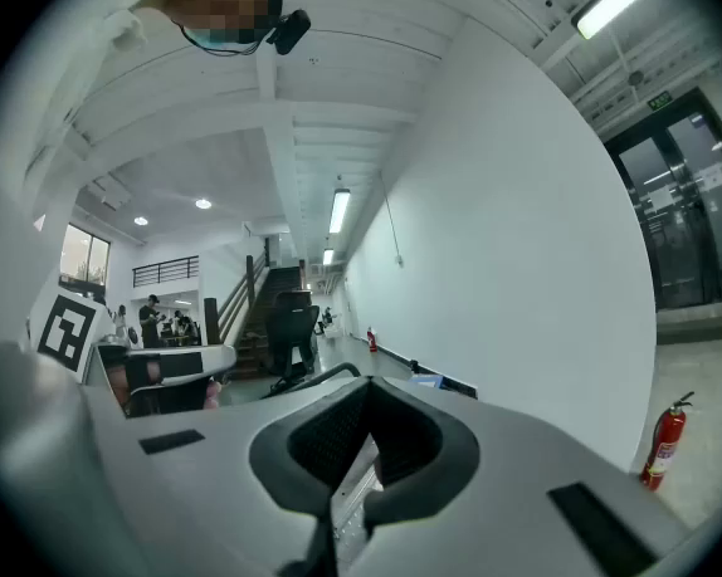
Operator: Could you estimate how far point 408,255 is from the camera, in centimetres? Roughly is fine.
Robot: 189
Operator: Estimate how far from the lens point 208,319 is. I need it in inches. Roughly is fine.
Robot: 86
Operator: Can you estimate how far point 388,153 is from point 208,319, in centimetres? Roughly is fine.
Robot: 310
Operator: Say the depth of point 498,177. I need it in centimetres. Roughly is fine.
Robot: 78
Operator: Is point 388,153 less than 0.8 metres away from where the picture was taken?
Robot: no
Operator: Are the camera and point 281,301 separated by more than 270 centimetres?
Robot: no
